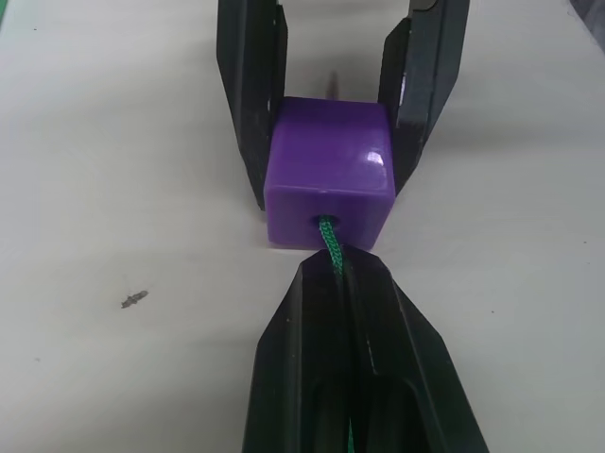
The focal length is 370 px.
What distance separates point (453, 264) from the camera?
0.109m

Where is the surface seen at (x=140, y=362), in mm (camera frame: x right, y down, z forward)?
(-43, 37, 99)

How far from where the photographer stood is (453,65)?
87mm

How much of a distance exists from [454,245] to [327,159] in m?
0.050

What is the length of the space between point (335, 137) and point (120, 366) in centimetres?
8.3

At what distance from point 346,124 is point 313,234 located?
0.029 metres

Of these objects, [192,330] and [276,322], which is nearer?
[276,322]

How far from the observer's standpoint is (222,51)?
0.306ft

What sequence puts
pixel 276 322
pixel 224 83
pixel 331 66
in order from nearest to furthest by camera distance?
pixel 276 322 → pixel 224 83 → pixel 331 66

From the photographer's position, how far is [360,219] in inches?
3.53

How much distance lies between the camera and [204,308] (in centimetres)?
10.5

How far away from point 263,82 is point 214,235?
0.048 m

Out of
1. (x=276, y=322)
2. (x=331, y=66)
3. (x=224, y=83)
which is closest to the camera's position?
(x=276, y=322)

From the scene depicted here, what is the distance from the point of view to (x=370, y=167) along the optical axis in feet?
0.283

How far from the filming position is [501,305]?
103mm

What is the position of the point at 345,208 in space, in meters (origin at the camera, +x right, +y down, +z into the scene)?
(0.010, -0.004, 0.088)

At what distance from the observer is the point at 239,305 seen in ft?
0.344

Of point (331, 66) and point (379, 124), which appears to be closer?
point (379, 124)

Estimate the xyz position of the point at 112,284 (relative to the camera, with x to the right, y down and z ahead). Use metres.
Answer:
(-0.057, 0.018, 0.110)

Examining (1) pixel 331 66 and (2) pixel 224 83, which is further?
(1) pixel 331 66

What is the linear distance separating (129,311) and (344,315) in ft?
0.224

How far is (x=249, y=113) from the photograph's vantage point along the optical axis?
0.312 feet

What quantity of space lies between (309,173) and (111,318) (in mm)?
71
